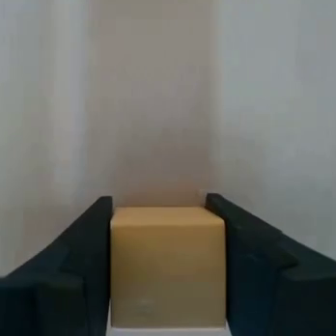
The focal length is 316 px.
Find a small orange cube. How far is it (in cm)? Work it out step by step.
Position in the image: (167, 259)
Edge pixels: (111, 267), (226, 267)
Span in pixels = 226 - 111 = 115 px
Real span ≈ 2.9 cm
Distance = focal length · real span / span in pixels = 316 · 2.9 / 115 = 8.0 cm
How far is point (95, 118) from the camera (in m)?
0.114
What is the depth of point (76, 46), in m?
0.115
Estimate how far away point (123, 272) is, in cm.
7.9
